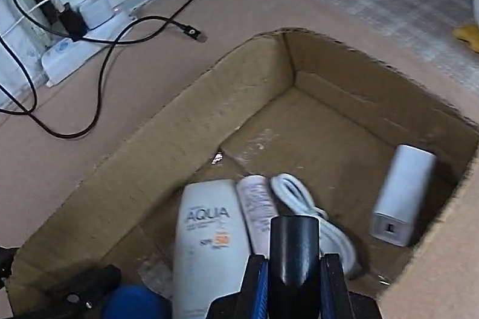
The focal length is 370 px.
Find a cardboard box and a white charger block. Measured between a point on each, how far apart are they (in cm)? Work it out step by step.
Cardboard box: at (296, 103), depth: about 28.6 cm
White charger block: at (406, 182), depth: about 19.5 cm
Difference in the image plane: about 8.3 cm
Depth difference = 28.6 - 19.5 = 9.1 cm
Distance = sqrt(difference in the image plane^2 + depth difference^2) = sqrt(8.3^2 + 9.1^2) = 12.3 cm
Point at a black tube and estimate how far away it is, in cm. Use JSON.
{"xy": [296, 258], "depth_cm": 11.4}
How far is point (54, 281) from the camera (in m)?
0.214
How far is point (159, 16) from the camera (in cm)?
40.5
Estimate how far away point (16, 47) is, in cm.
35.2
